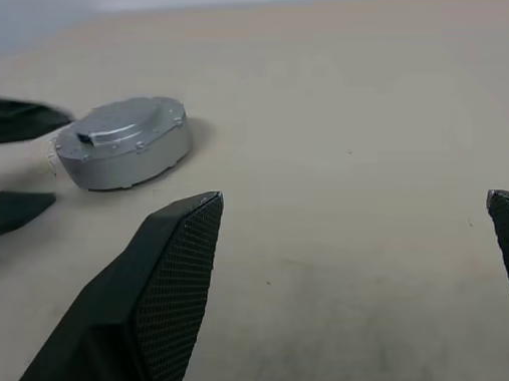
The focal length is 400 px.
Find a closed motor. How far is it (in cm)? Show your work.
Position in the image: (123, 142)
Edge pixels: (64, 168), (186, 117)
Size in pixels = √((186 − 64)² + (168 − 117)²) = 132 px
Physical size ≈ 8.2 cm
Distance = focal length × physical size ÷ size in pixels = 400 × 8.2 ÷ 132 = 24.8 cm
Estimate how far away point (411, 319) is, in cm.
15.0
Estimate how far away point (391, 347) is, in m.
0.14
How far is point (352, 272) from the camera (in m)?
0.17
